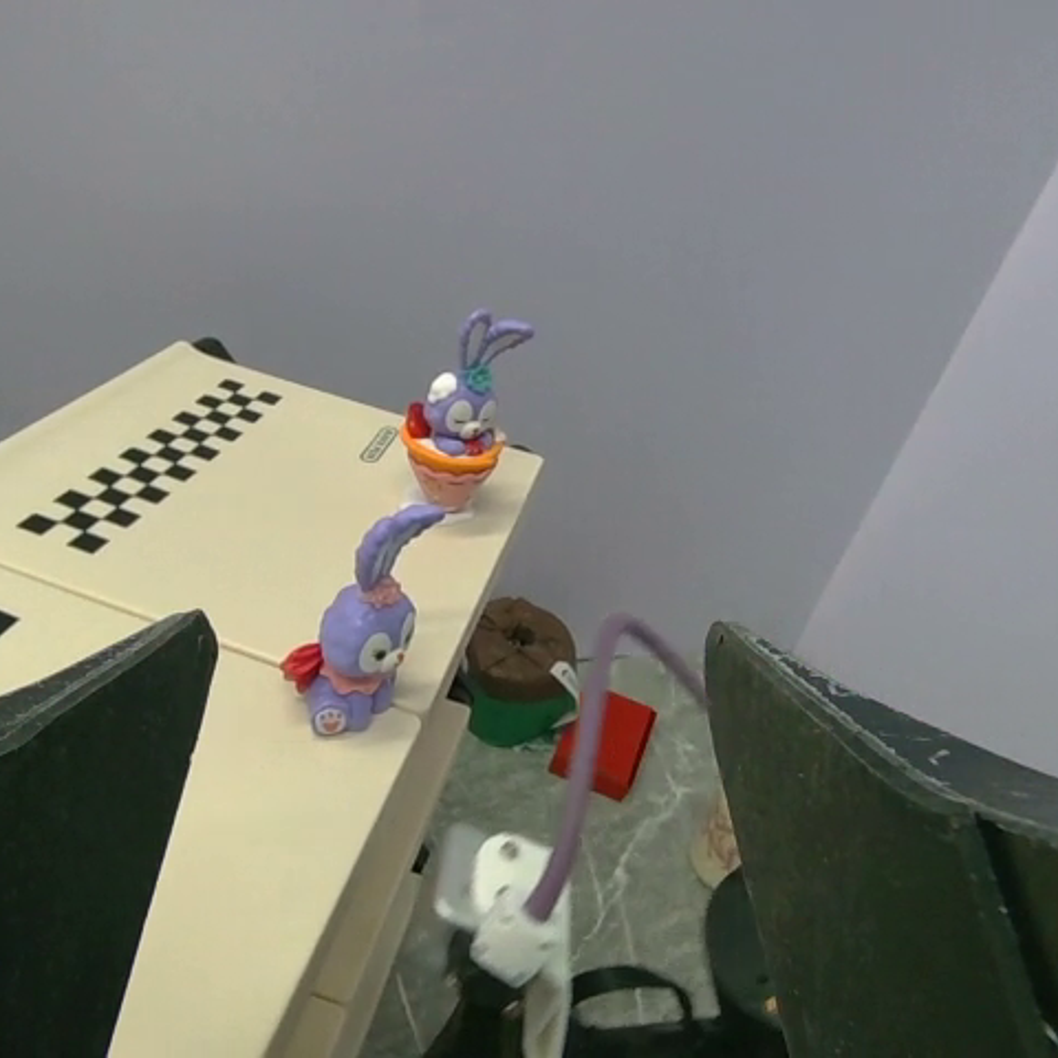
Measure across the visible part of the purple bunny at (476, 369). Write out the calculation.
Physical size ≈ 6.3 cm
Endpoints: (448, 452), (493, 323)
Size in the image = √((493 - 448)² + (452 - 323)²) = 137 px
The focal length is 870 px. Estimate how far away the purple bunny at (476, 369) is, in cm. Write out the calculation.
Distance from the camera = focal length × physical size / size in the image = 870 × 6.3 / 137 = 40.0 cm
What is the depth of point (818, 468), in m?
0.98
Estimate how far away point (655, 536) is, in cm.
96.3
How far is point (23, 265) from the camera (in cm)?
59.2
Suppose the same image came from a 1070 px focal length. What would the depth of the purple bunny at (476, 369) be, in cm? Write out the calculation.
Distance from the camera = focal length × physical size / size in the image = 1070 × 6.3 / 137 = 49.2 cm
